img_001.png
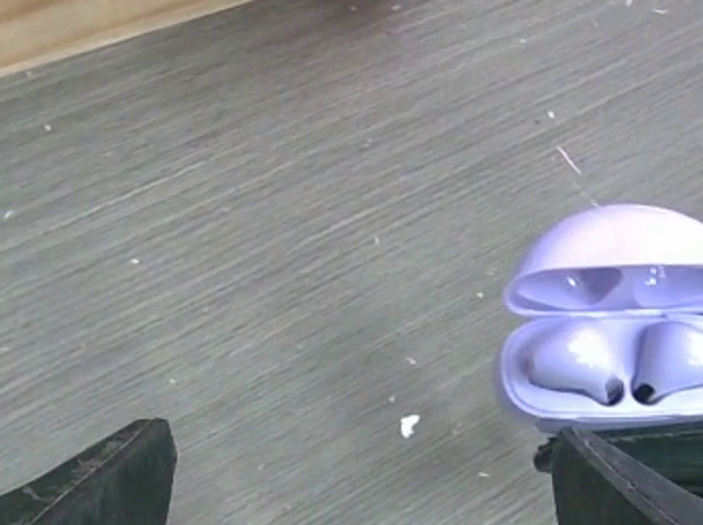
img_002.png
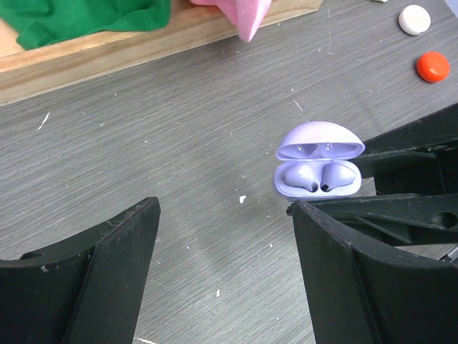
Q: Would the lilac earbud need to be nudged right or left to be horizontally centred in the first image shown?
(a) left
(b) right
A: (a) left
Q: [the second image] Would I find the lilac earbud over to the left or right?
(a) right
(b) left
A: (a) right
